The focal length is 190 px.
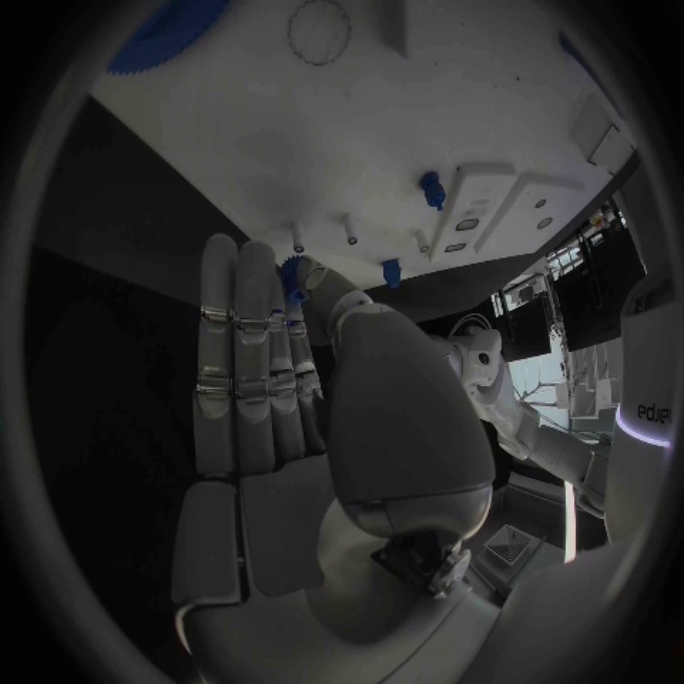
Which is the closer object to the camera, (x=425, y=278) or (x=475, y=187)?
(x=475, y=187)

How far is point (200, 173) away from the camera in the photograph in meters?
0.072

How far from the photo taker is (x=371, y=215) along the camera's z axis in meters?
0.137

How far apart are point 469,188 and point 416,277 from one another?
0.552 feet

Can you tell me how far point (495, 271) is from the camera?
0.281 meters

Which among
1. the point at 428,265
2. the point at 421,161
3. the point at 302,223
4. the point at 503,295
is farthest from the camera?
the point at 503,295

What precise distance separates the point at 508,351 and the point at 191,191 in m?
1.789

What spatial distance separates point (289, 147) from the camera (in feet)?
0.254

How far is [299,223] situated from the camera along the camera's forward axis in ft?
0.424

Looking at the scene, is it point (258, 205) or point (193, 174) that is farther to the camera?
point (258, 205)

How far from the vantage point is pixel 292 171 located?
9.1 cm

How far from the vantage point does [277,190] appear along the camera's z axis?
100mm

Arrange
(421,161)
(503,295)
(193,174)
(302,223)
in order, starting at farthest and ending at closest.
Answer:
(503,295), (302,223), (421,161), (193,174)

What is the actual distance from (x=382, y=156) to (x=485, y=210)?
108 millimetres

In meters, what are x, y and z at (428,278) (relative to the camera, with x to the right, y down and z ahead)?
(0.145, -0.080, 0.278)

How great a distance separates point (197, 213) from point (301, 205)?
0.073m

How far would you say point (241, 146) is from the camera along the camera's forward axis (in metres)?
0.068

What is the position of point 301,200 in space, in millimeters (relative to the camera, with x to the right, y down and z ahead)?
(-23, -74, 112)

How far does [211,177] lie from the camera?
0.077 meters

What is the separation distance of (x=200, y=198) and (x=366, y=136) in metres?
0.103

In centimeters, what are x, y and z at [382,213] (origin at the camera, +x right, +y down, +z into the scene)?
(3.6, -8.1, 13.6)

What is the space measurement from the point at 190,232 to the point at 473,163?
0.682ft

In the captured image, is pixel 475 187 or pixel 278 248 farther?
pixel 278 248
